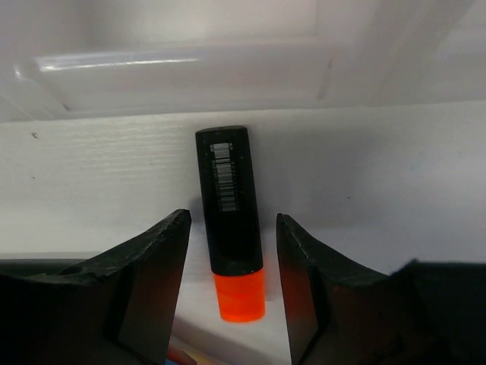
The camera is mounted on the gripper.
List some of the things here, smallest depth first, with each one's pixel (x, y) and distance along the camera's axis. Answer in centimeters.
- clear plastic container: [165, 96]; 12.4 cm
- black and orange tube: [225, 169]; 13.5 cm

